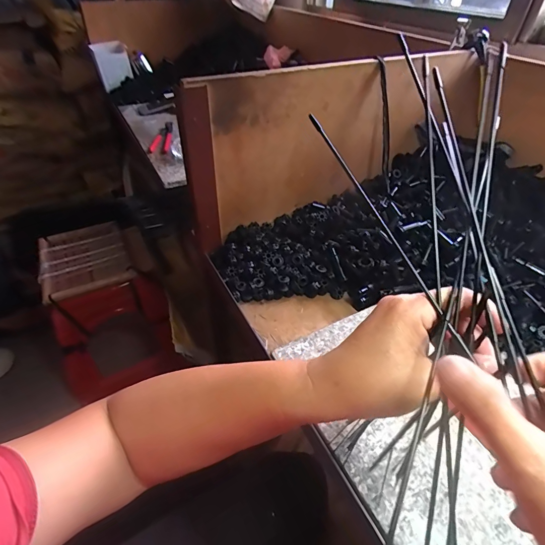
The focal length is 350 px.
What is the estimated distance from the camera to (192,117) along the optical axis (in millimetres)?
492

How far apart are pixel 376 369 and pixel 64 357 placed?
5.055ft

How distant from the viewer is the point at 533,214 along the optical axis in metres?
0.630

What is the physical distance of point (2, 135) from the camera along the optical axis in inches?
71.06

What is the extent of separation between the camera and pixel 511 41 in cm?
73.4

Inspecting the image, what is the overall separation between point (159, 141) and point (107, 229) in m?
0.361

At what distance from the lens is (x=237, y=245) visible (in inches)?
24.41

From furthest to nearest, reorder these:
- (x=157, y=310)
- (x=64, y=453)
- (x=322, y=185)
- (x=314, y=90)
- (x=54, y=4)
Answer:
(x=54, y=4) > (x=157, y=310) > (x=322, y=185) > (x=314, y=90) > (x=64, y=453)

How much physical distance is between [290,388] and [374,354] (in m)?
0.062

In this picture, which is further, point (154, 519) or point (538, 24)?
point (538, 24)

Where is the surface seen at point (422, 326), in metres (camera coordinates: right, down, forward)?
(0.093, 0.033, 0.216)

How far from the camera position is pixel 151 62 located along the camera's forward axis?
154.0 cm

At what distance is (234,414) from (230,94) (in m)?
0.418

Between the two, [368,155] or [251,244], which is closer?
[251,244]

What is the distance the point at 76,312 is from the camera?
100.2 centimetres

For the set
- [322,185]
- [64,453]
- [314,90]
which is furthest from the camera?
[322,185]

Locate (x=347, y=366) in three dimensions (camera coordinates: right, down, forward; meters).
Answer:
(0.047, 0.059, 0.217)

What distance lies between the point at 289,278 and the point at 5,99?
190.6 centimetres

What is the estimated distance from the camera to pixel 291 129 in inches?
22.29

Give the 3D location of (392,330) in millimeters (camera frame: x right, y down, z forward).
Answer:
(74, 35, 215)

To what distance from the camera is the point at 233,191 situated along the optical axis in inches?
23.47

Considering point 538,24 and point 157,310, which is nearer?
point 538,24

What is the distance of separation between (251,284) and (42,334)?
116.1 centimetres
